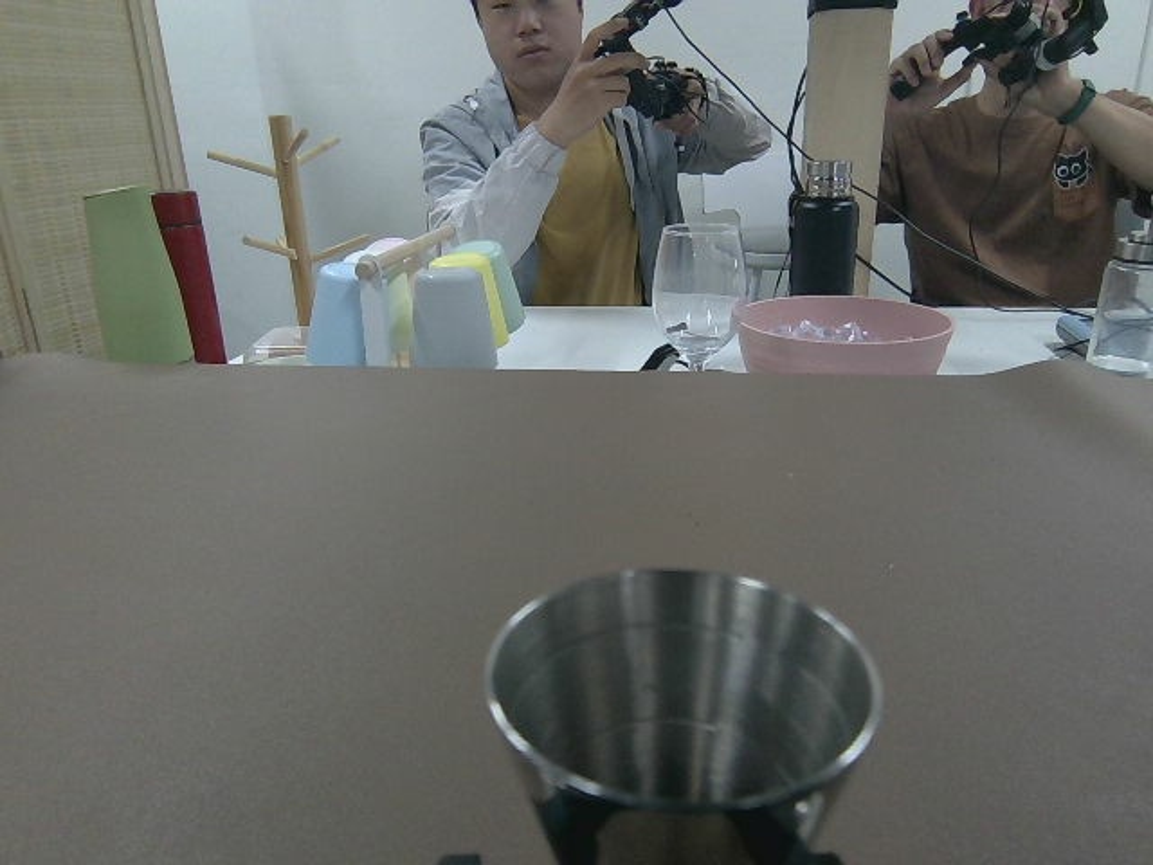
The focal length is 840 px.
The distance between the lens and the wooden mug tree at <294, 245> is 99cm.
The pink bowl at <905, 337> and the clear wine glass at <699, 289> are 28cm apart.
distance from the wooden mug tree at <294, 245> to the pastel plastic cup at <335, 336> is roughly 34cm
